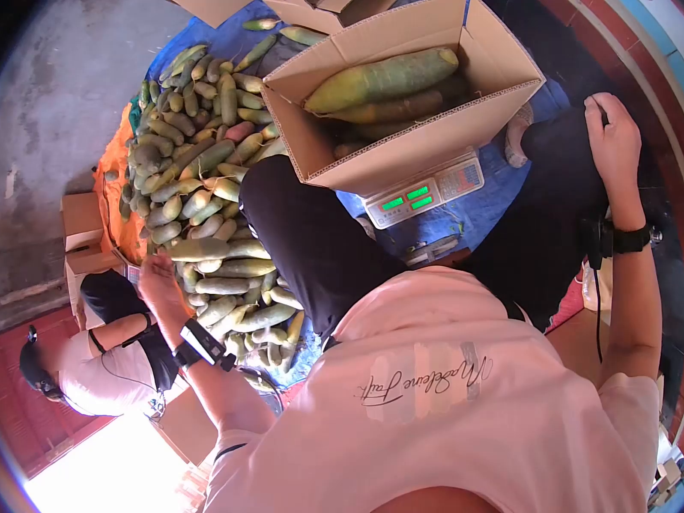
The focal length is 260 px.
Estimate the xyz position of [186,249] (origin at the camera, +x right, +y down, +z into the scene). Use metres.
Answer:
(-0.322, -0.013, 0.479)

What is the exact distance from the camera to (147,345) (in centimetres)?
77.7

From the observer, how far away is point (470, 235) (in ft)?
2.223

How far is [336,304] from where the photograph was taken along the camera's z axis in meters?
0.427

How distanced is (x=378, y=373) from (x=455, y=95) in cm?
50.8

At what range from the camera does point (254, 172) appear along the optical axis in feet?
1.373

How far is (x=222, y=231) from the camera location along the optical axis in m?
0.767

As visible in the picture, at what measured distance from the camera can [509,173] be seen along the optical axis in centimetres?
61.6

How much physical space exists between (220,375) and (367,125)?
1.634ft

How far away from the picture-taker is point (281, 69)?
0.995ft

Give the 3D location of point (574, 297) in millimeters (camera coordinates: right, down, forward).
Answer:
(775, 141, 620)

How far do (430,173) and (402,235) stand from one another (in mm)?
202

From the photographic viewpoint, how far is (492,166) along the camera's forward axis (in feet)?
2.067

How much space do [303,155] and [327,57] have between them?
16.6 centimetres

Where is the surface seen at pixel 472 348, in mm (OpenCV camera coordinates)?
(113, 81, 200)

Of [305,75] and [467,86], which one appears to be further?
[467,86]

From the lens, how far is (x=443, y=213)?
680 millimetres

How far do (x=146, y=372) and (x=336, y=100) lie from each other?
3.691 ft

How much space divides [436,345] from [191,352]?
335 mm
